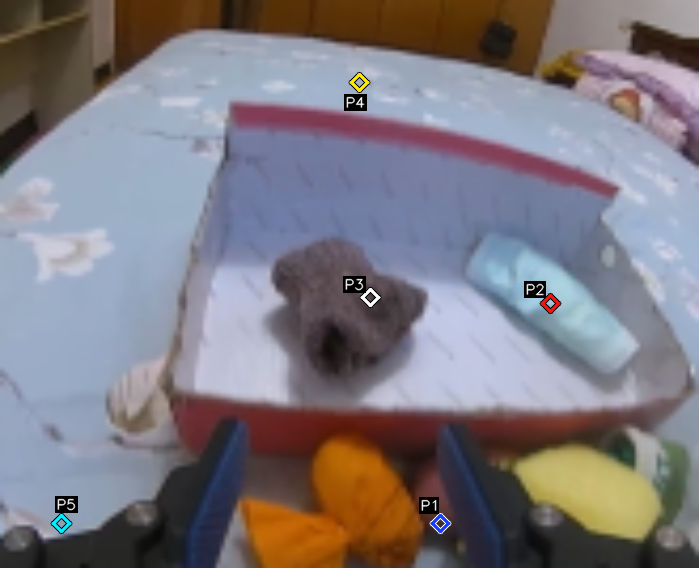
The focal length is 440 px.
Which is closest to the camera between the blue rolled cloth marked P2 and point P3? point P3
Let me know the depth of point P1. 155 mm
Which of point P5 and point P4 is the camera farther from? point P4
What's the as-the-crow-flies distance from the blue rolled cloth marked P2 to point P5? 291 mm
